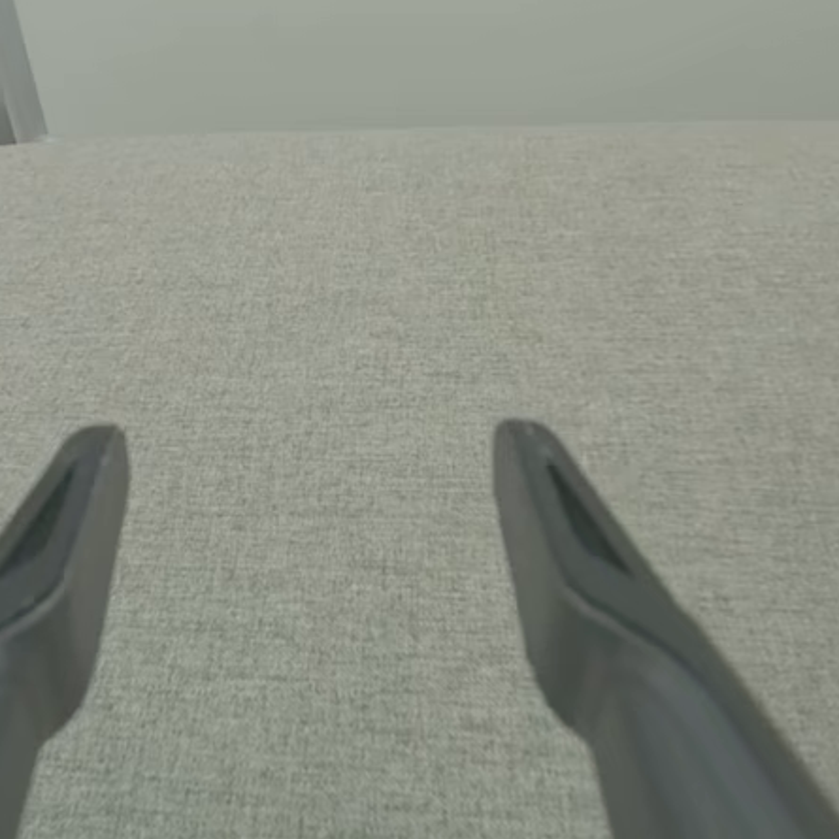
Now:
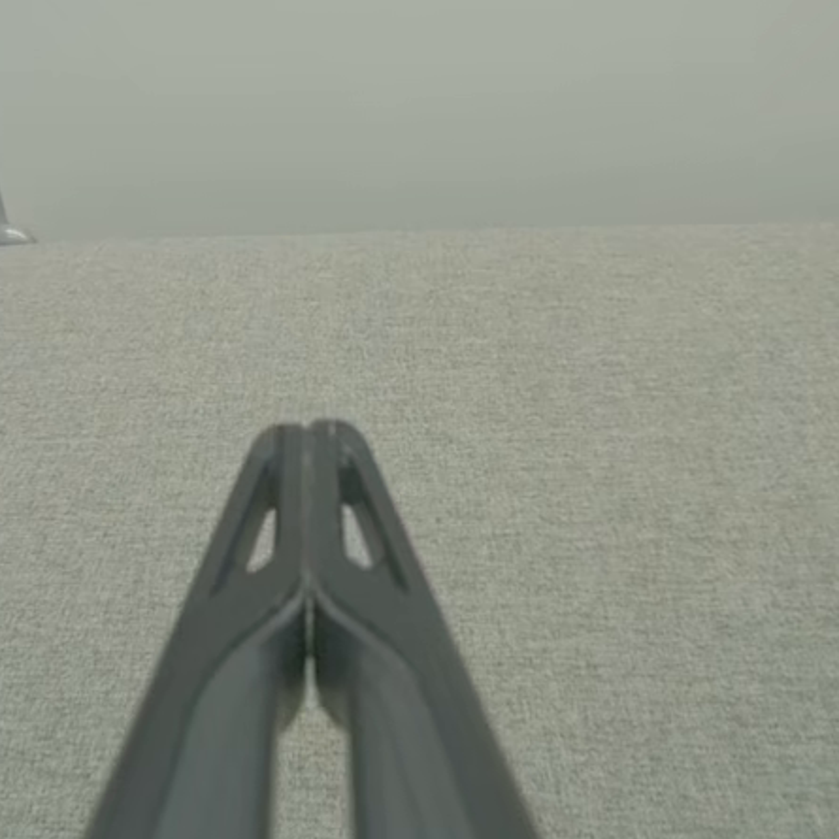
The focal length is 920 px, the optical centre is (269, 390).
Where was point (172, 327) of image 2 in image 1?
[218, 217]
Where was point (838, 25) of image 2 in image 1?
out of view
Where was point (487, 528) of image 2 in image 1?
[586, 437]
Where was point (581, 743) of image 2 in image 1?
hidden
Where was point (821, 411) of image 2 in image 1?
out of view
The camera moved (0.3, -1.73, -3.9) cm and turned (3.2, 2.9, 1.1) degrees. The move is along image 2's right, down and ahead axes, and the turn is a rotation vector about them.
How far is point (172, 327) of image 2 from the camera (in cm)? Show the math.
Match in image 1: (218, 217)
Lens distortion: small
With the camera's turn undone = (218, 217) rotated by (-3.2, -2.9, -1.1) degrees = (169, 271)
Shift in y = 271 - 327 = -56 px
Pixels from centre = 271 - 390 = -119 px
Depth = (focal length * move down - pixels from centre * move ahead) / shift = (920 * (-1.73) - (-119) * (-3.9)) / (-56) = (-1591.6 - 464.1) / (-56) = -2055.7 / (-56) = 36.7 cm
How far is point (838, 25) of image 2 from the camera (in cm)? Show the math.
Match in image 1: out of view, so can't triangulate
Depth by eye ~ 53.8 cm
